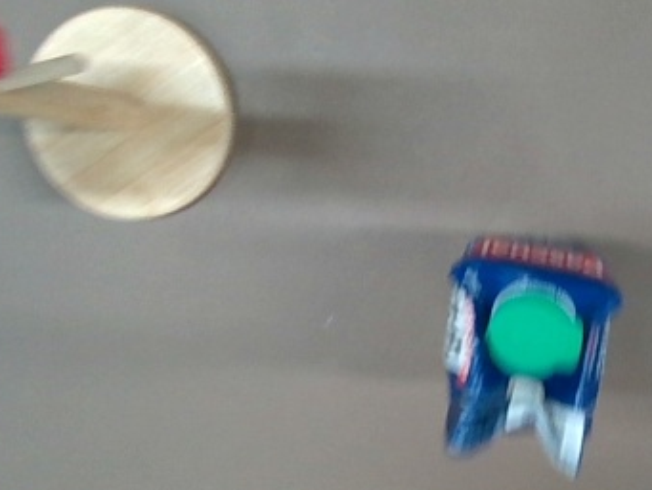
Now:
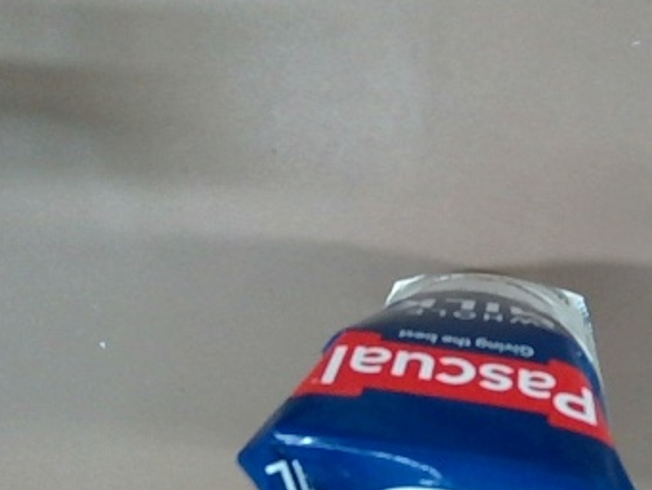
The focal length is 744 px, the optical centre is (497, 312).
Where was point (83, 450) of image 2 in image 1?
[300, 396]
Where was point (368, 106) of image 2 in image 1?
[519, 144]
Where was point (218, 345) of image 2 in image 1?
[406, 314]
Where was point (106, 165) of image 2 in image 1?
[332, 187]
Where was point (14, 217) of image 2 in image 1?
[263, 224]
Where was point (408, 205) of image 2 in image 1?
[546, 212]
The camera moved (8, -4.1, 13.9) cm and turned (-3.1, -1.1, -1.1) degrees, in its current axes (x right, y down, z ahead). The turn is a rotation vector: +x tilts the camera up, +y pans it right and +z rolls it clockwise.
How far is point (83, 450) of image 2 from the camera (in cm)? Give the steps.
Same point in image 1: (300, 396)
Lens distortion: small
With the camera's turn undone = (300, 396) rotated by (3.1, 1.1, 1.1) degrees = (315, 352)
Parallax in x = 315 - 83 = 232 px
Pixels from centre = 315 - 497 = -182 px
Depth = (focal length * move right - pixels from centre * move ahead) / parallax = (744 * 8 - (-182) * 13.9) / 232 = (5952 - (-2529.8)) / 232 = 8481.8 / 232 = 36.6 cm
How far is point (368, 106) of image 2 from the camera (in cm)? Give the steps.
Same point in image 1: (519, 144)
Lens distortion: small
With the camera's turn undone = (519, 144) rotated by (3.1, 1.1, 1.1) degrees = (537, 102)
Parallax in x = 537 - 368 = 169 px
Pixels from centre = 537 - 497 = 40 px
Depth = (focal length * move right - pixels from centre * move ahead) / parallax = (744 * 8 - 40 * 13.9) / 169 = (5952 - 556) / 169 = 5396 / 169 = 31.9 cm
